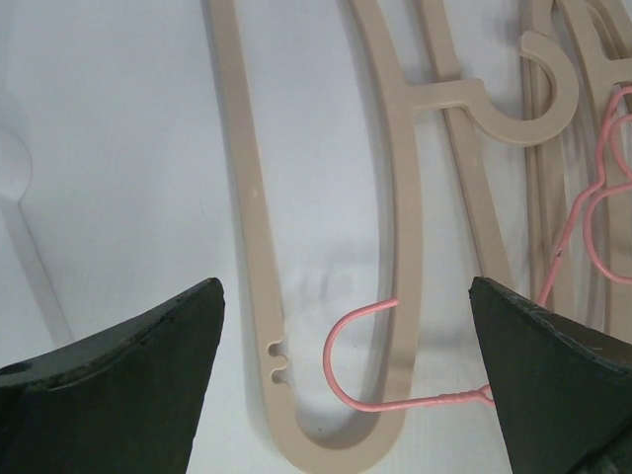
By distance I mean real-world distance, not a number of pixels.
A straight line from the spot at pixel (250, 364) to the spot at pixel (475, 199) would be 7 in long.
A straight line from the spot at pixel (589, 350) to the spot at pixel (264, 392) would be 8 in long.
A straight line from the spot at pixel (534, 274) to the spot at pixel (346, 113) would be 6 in long.
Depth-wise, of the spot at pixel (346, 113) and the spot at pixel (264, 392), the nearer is the spot at pixel (264, 392).
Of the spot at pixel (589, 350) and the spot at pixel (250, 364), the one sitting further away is the spot at pixel (250, 364).
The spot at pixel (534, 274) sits 10 in from the camera.
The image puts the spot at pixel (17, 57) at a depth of 11 in.
